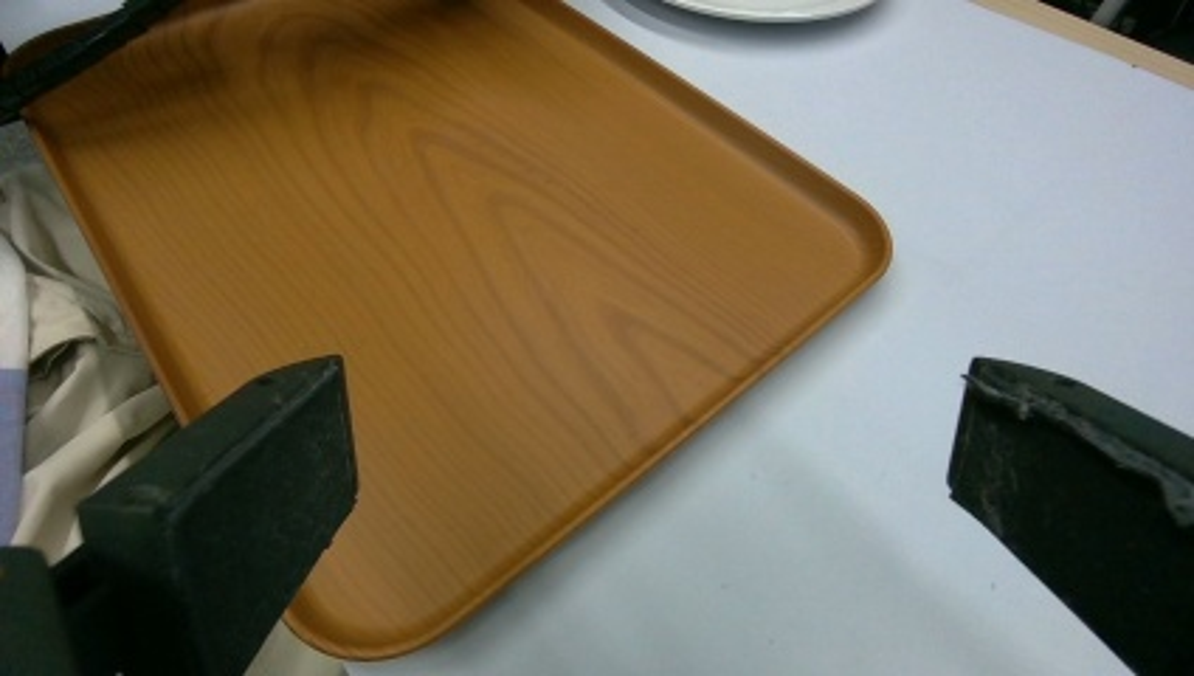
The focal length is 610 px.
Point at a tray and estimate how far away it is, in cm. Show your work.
Location: (415, 187)
Endpoints: (177, 407), (686, 85)
Span in pixels = √((686 - 177)² + (407 - 85)²) = 602 px
Real span ≈ 26.8 cm
Depth = focal length × real span / span in pixels = 610 × 26.8 / 602 = 27.2 cm
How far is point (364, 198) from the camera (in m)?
0.272
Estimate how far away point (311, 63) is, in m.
0.332
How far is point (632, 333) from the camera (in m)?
0.235
